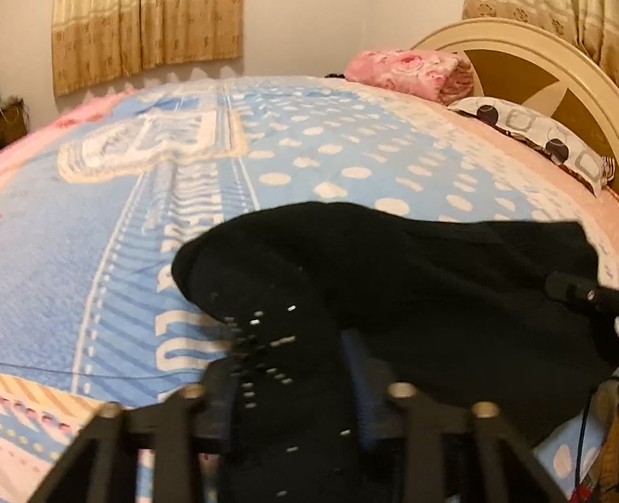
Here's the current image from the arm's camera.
Looking at this photo, what's the depth of the black pants at 399,280?
(A) 0.210 metres (B) 0.084 metres (C) 0.132 metres
Answer:
(C)
Looking at this photo, what's the depth of the pink blanket at 408,71?
(A) 0.513 metres (B) 1.960 metres (C) 1.003 metres
Answer:
(C)
Looking at this photo, what's the depth of the bed at 72,234?
(A) 0.322 metres (B) 0.551 metres (C) 0.189 metres
Answer:
(C)
Looking at this photo, what's the depth of the spot at pixel 449,348?
(A) 0.119 metres (B) 0.182 metres
Answer:
(A)
Looking at this photo, what's the depth of the spot at pixel 212,246?
(A) 0.121 metres (B) 0.063 metres
Answer:
(A)
Looking at this photo, what's the depth of the spot at pixel 357,66?
(A) 0.398 metres (B) 1.173 metres (C) 0.684 metres
Answer:
(B)
In this picture, how far from the camera is the spot at pixel 94,254?
(A) 0.090 metres (B) 0.174 metres
Answer:
(B)
What distance separates the spot at pixel 337,161 from the camera?
(A) 0.145 metres (B) 0.489 metres (C) 0.218 metres (D) 0.326 metres
Answer:
(D)
